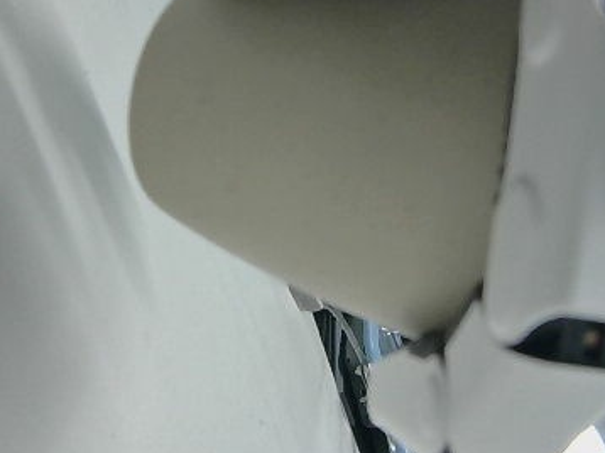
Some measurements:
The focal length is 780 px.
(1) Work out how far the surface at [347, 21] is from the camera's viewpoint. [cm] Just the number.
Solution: 11.3
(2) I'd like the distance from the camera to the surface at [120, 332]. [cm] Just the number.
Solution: 24.1
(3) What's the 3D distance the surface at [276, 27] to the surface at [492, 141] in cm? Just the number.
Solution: 4.0
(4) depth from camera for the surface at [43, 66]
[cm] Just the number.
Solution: 23.2
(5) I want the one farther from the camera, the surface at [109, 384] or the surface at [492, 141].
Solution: surface at [109, 384]
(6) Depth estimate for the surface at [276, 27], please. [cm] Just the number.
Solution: 11.9
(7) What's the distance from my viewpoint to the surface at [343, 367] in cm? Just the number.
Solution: 56.9
